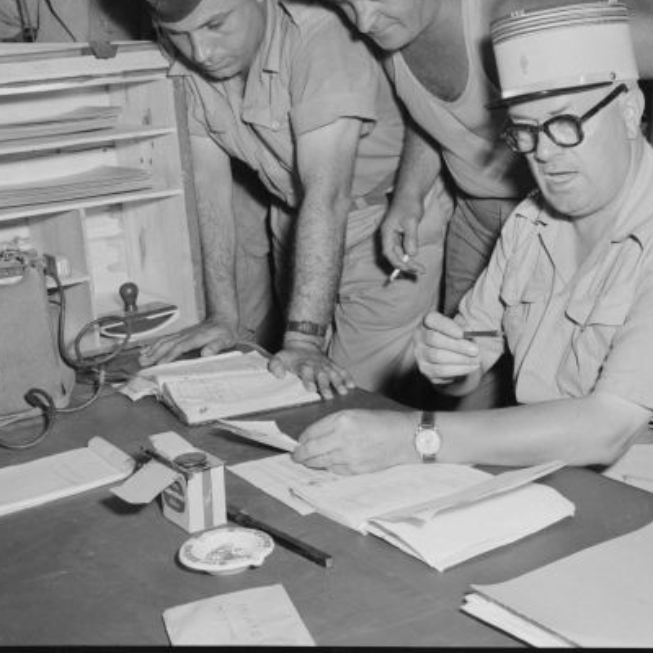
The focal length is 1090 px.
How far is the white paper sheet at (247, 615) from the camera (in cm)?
138.7
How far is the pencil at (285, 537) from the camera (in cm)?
158.6
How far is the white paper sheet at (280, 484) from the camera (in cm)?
184.1
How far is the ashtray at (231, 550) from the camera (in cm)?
156.4
